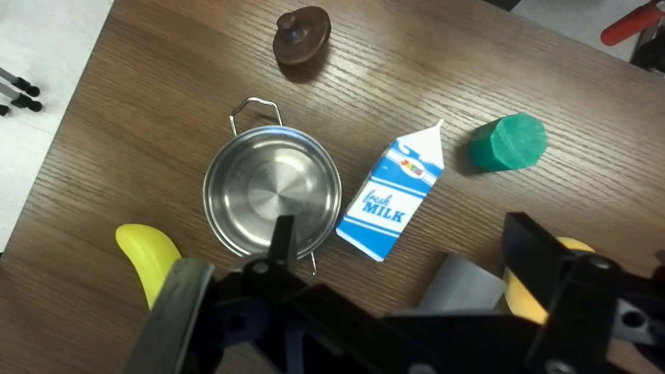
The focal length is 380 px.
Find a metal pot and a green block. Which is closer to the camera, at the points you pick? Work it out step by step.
Metal pot: pixel (271, 175), depth ~ 30.3 cm
Green block: pixel (509, 141), depth ~ 26.5 cm
Compare the depths: 26.5 < 30.3
Closer to the camera: green block
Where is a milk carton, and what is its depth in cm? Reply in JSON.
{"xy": [405, 173], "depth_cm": 25.4}
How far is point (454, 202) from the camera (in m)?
0.306
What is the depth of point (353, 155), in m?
0.308
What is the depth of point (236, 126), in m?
0.310
